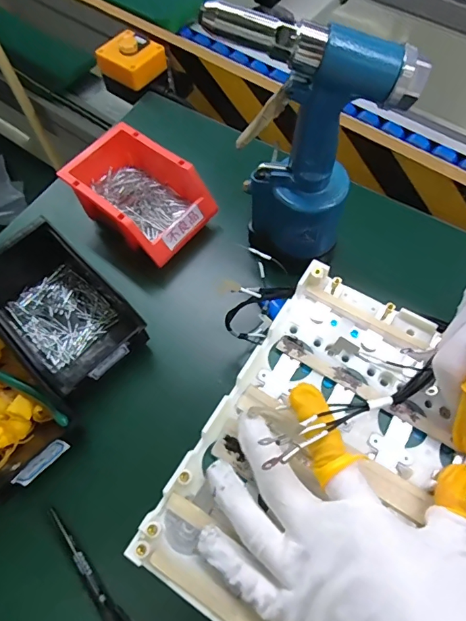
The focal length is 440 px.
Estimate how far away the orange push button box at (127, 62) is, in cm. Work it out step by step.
Opposite edges: (107, 90), (156, 42)
True size ~ 10.7 cm
Size in pixels = sqrt((156 - 107)**2 + (90 - 42)**2) = 69 px
Depth = focal length * true size / size in pixels = 440 * 10.7 / 69 = 68.2 cm
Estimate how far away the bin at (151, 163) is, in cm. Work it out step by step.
Opposite edges: (91, 143), (187, 242)
True size ~ 16.4 cm
Size in pixels = sqrt((187 - 91)**2 + (242 - 143)**2) = 138 px
Depth = focal length * true size / size in pixels = 440 * 16.4 / 138 = 52.3 cm
